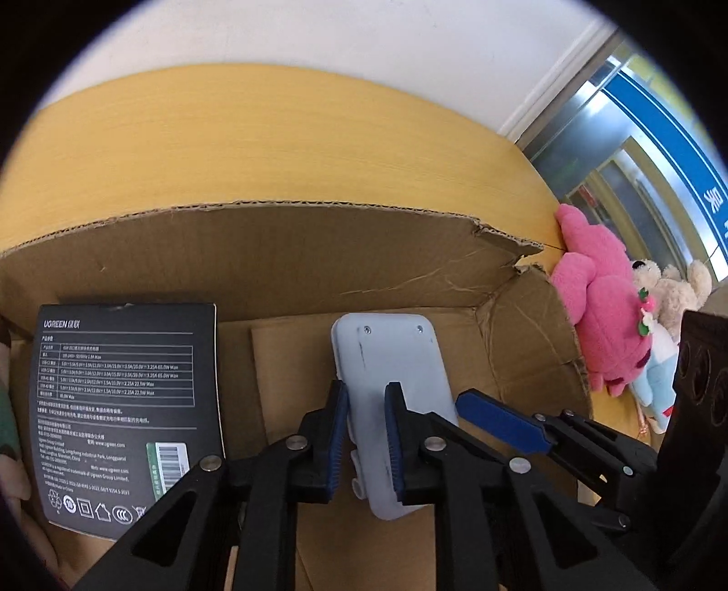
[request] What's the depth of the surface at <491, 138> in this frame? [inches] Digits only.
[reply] 20.1
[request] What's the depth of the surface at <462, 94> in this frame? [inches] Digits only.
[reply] 18.3
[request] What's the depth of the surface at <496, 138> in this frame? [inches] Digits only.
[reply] 21.0
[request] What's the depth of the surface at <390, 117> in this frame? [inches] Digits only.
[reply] 13.5
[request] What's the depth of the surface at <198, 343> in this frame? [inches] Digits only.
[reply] 3.8
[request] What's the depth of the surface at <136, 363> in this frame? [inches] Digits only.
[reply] 3.2
